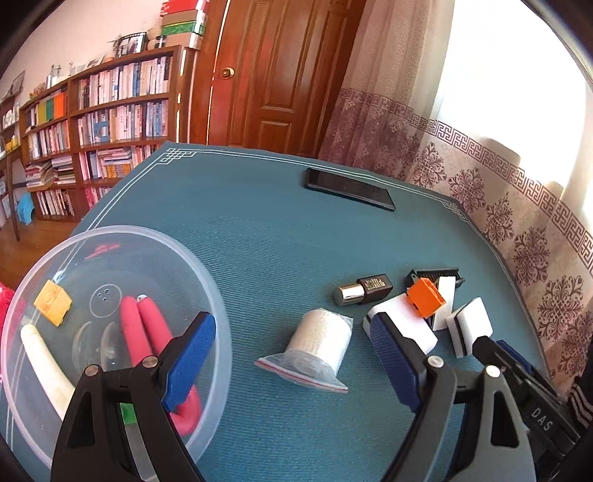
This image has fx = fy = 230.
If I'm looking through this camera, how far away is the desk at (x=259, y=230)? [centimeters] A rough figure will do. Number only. 26
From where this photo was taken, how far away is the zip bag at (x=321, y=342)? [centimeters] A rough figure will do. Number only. 13
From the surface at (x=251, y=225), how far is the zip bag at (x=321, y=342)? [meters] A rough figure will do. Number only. 0.17
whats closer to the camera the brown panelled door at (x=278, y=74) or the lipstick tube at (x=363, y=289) lipstick tube
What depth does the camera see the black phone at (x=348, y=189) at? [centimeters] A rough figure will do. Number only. 37
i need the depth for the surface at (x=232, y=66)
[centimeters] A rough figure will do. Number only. 85
